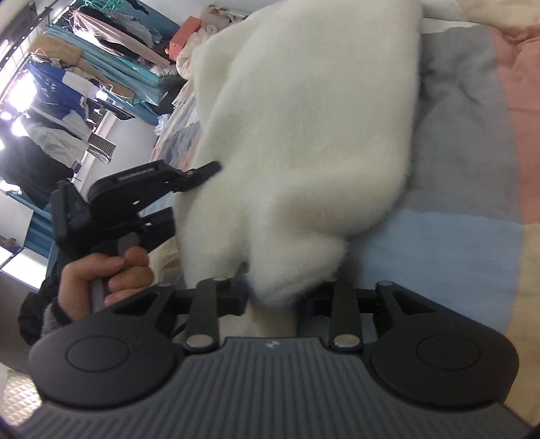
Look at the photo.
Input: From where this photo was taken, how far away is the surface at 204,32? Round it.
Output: The camera is 62 in from the surface at 204,32.
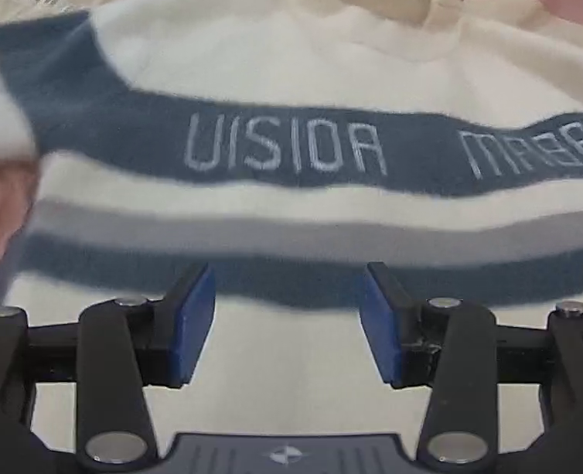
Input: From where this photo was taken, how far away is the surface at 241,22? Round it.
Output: The camera is 19 in from the surface at 241,22.
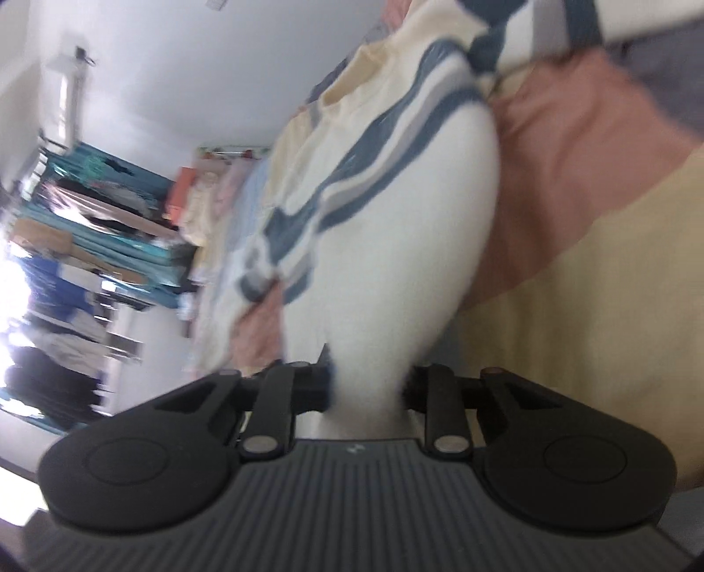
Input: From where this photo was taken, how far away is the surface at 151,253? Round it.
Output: The camera is 65 in from the surface at 151,253.
